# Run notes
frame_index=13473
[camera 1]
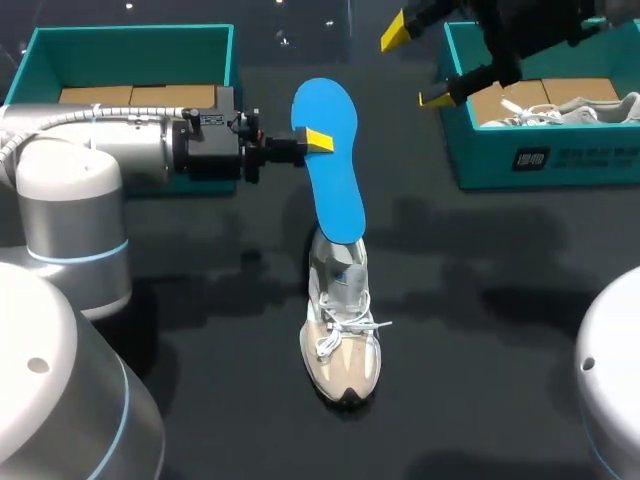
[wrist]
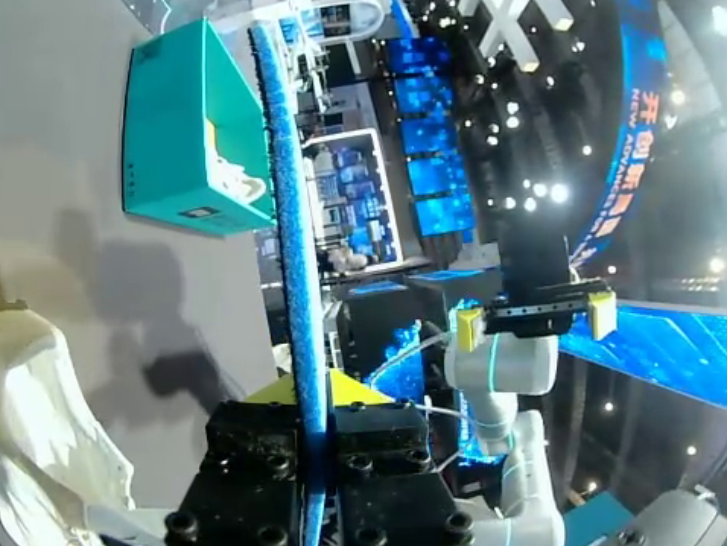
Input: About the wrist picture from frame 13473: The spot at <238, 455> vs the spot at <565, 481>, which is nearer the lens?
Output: the spot at <238, 455>
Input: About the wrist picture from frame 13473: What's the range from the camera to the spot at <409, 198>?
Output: 6.6 m
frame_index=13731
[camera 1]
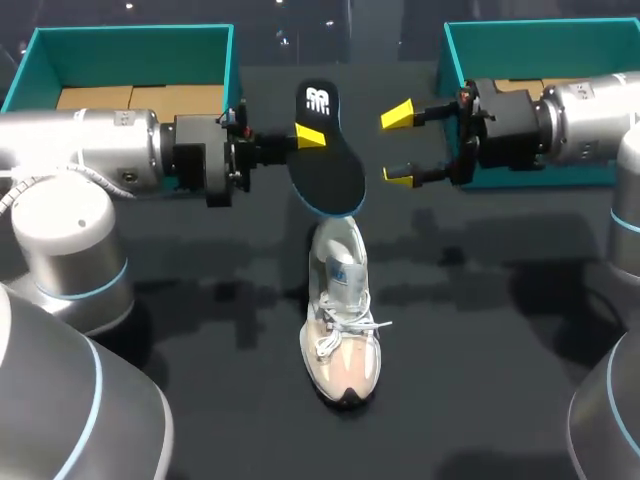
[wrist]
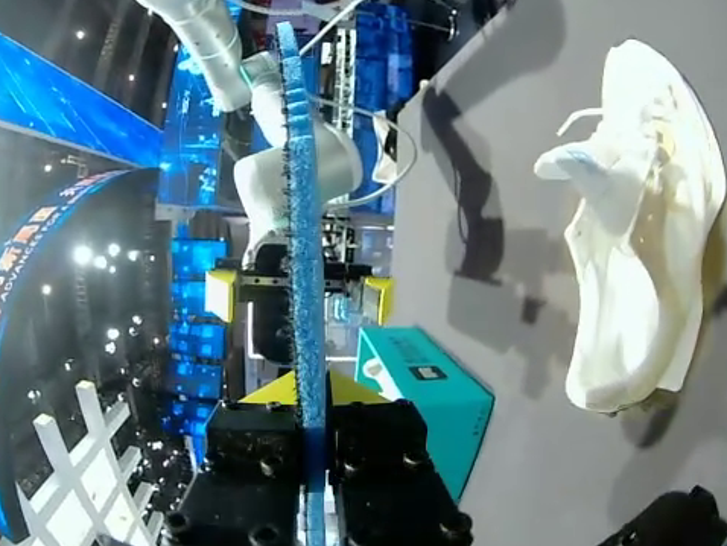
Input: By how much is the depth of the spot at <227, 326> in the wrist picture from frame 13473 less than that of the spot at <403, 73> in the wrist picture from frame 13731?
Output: 1.7 m
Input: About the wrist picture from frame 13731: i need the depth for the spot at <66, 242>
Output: 3.3 m
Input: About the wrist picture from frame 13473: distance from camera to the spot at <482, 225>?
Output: 6.5 m
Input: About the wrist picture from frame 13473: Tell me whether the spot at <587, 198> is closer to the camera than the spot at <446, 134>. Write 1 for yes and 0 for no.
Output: 1
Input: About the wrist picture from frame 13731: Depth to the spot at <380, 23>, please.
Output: 2.1 m
